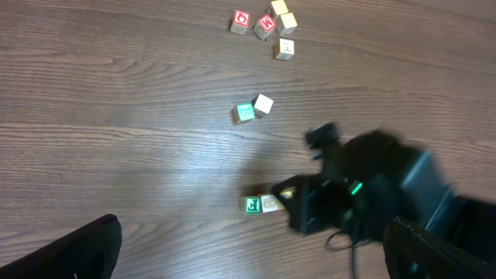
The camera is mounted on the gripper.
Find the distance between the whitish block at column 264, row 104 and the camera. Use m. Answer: 0.476 m.
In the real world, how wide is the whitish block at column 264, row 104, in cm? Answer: 3.7 cm.
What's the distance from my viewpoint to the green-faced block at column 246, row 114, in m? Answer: 0.462 m.
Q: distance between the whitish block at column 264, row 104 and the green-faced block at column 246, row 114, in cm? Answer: 4.3 cm.
